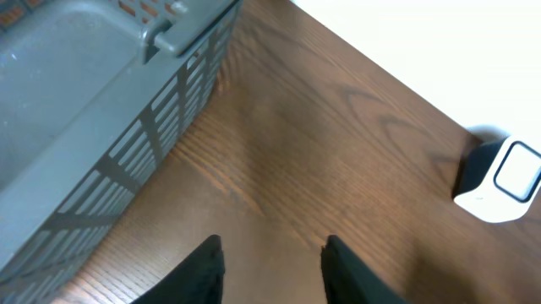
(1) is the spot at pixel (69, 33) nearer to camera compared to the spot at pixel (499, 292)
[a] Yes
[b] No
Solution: a
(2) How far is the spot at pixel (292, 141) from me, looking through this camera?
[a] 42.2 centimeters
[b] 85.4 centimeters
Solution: a
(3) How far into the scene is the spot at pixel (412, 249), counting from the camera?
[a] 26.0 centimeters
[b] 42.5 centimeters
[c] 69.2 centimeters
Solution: b
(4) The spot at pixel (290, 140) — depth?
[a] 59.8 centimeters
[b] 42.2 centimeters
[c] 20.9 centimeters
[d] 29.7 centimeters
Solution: b
